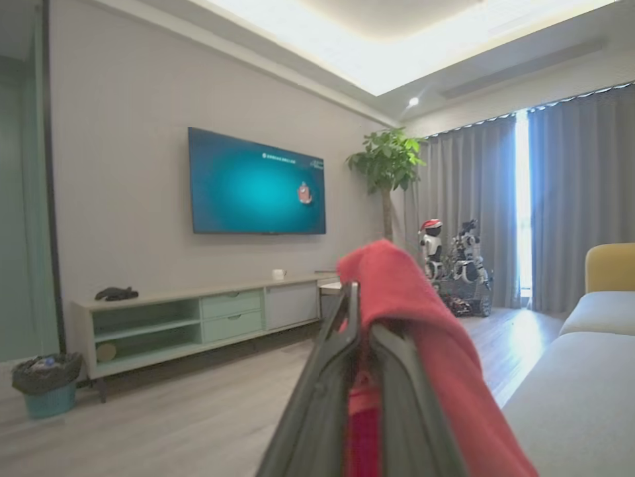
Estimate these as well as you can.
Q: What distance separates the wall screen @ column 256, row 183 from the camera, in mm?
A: Its depth is about 2527 mm.
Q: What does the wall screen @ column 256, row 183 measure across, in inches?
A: Around 27.8 in across.
